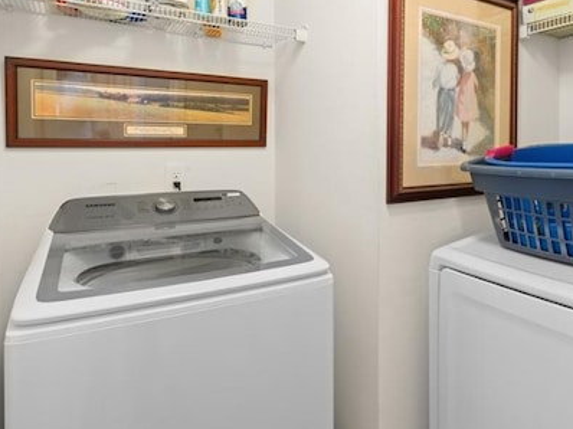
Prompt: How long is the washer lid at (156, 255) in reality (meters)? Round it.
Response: approximately 0.8m

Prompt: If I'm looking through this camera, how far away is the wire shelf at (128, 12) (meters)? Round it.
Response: approximately 1.3m

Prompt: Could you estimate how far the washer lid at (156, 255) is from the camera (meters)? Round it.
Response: approximately 1.3m

